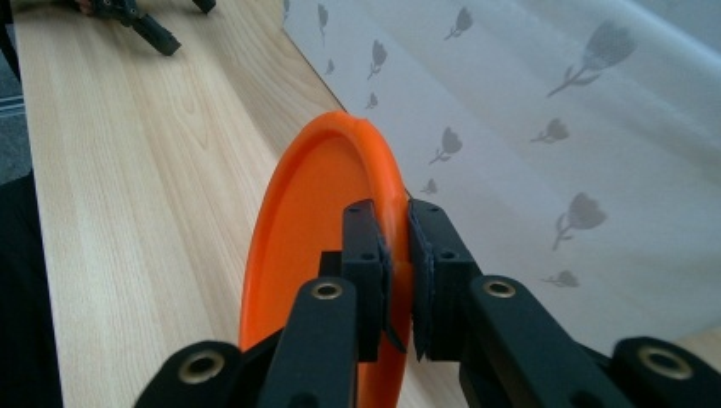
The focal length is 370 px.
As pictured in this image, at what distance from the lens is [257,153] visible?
326 mm

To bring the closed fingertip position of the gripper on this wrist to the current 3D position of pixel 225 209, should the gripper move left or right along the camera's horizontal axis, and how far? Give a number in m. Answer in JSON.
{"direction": "left", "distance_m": 0.114}

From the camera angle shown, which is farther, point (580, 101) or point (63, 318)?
point (63, 318)

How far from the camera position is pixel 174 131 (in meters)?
0.327

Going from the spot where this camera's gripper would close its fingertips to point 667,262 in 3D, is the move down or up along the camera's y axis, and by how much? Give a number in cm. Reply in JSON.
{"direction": "down", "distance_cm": 1.9}

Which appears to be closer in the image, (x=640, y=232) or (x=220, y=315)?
(x=640, y=232)

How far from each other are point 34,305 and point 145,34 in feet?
0.866

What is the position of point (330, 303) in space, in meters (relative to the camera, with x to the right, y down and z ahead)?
(-0.005, 0.018, 0.067)

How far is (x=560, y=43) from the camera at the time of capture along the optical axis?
0.167 metres

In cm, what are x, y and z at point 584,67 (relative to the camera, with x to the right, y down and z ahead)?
(9.9, -6.0, 16.2)

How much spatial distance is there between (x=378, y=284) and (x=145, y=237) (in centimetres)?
24.7

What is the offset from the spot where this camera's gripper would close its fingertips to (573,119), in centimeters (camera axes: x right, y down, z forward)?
(9.2, -4.6, 6.1)

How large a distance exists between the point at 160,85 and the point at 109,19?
131 mm

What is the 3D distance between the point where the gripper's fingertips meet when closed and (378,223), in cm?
1.2

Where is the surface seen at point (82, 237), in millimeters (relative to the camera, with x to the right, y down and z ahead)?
(-196, 24, 259)

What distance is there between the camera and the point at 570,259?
0.201 meters

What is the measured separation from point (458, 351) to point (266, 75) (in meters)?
0.374

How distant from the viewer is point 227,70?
0.386 meters

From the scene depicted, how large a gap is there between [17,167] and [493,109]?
50.73 inches

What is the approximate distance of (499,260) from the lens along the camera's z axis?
0.248 meters

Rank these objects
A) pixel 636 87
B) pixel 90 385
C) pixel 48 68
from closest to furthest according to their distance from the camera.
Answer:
pixel 636 87, pixel 90 385, pixel 48 68

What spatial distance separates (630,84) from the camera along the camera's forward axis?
0.149 m

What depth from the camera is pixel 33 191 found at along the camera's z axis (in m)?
0.345

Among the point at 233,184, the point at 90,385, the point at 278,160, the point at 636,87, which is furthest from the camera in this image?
the point at 278,160

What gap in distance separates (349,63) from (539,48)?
18.9cm

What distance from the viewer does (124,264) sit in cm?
25.3
